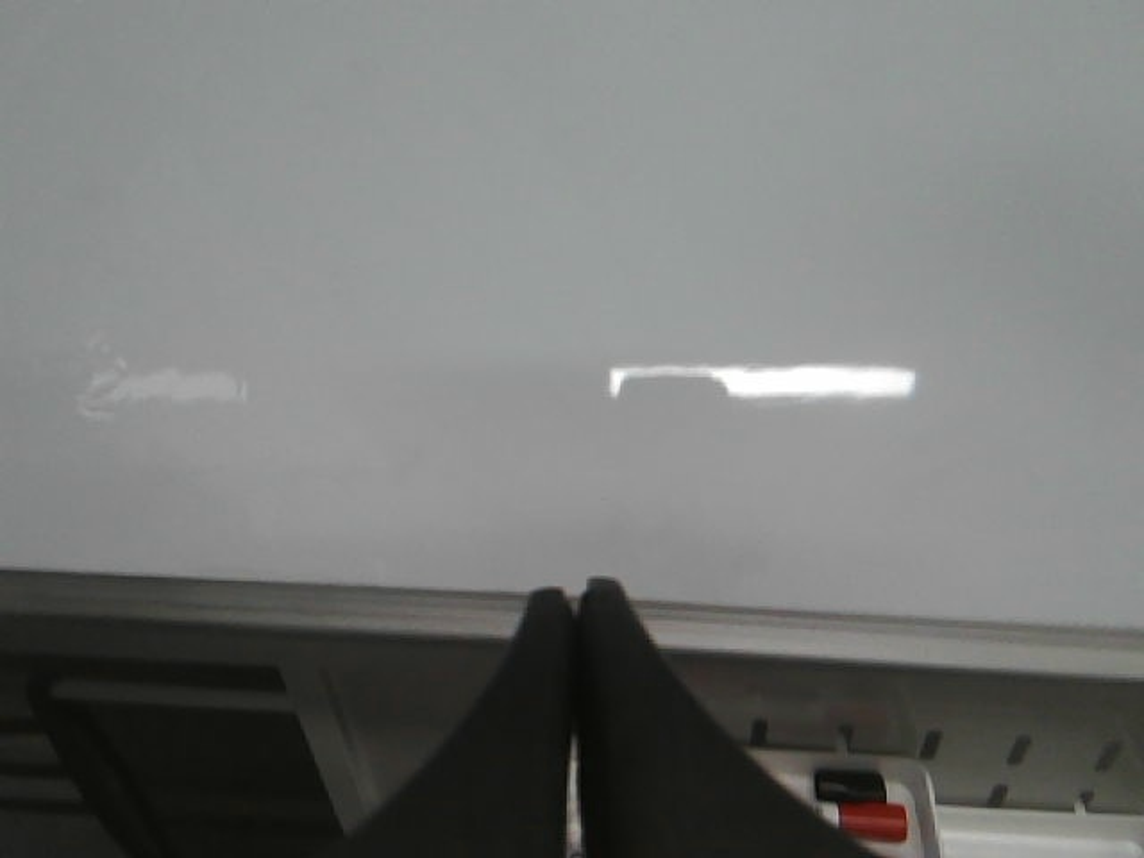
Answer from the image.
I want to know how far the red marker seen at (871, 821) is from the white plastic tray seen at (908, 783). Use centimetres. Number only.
2.9
